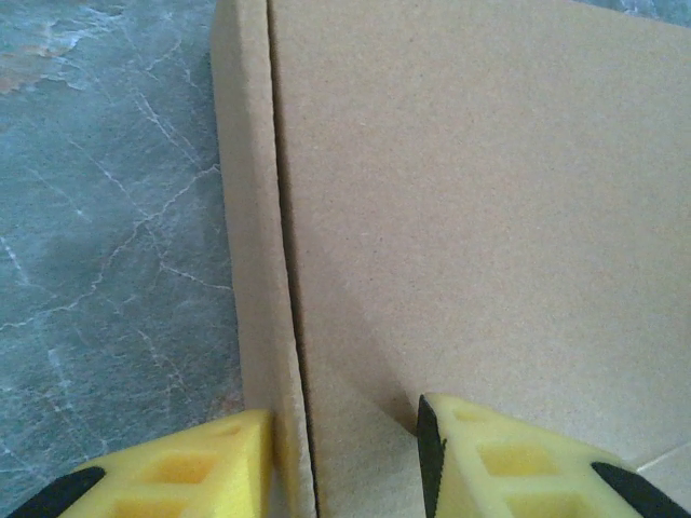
**Now determine: pixel 89,479 or pixel 310,287, which is farther from the camera?**
pixel 310,287

**If I'm looking through this camera, how far away is the paper box at 486,216 in inches?**
4.2 inches

**How far from the camera would you say pixel 510,95 is in inches?**
4.4 inches

